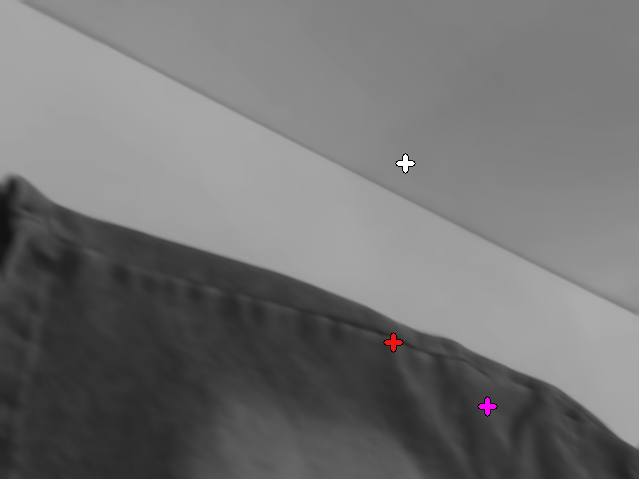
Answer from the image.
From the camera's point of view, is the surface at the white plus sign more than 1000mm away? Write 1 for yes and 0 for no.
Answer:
0
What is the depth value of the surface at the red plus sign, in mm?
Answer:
406mm
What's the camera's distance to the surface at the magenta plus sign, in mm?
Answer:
443mm
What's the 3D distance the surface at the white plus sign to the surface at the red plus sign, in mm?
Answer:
143mm
